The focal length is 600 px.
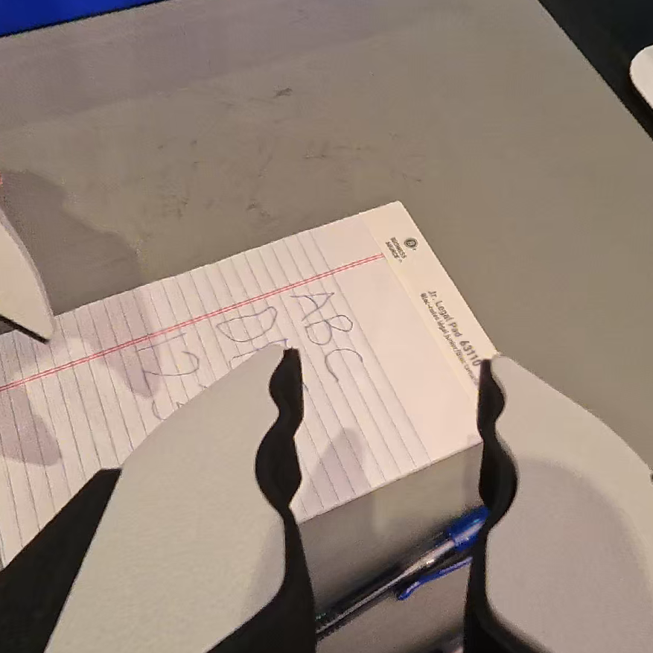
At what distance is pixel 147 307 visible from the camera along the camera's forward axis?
27.7cm

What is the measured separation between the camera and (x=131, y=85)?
0.363 metres

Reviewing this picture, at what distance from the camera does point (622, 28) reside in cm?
37.2

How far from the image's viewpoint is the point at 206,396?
0.358 feet

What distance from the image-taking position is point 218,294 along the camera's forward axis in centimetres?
27.9

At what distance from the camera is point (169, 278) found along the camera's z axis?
0.286 meters

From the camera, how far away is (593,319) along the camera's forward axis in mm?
260
